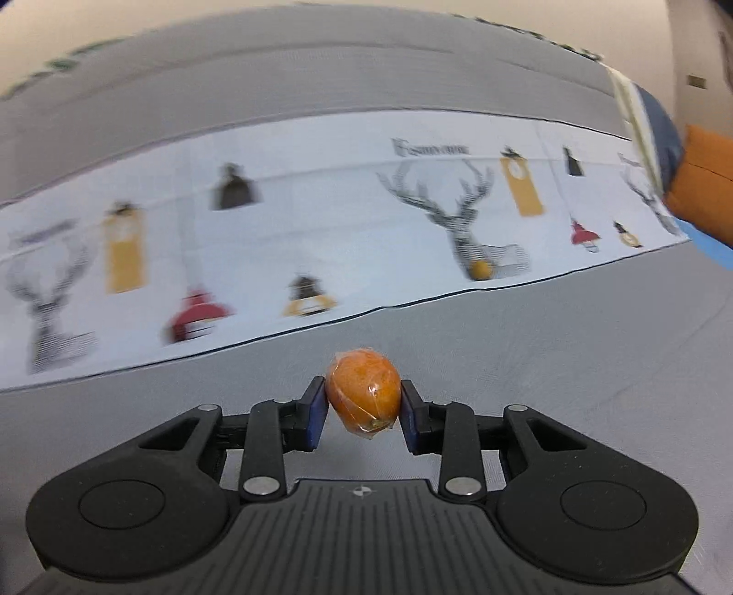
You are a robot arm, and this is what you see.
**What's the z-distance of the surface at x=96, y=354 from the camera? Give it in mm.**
323 millimetres

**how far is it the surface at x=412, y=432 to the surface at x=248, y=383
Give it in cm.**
23.1 centimetres

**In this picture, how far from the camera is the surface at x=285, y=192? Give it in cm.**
42.6 centimetres

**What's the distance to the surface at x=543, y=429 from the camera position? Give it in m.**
0.078 metres

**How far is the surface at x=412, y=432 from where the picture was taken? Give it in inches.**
3.9 inches

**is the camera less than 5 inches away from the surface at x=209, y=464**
yes

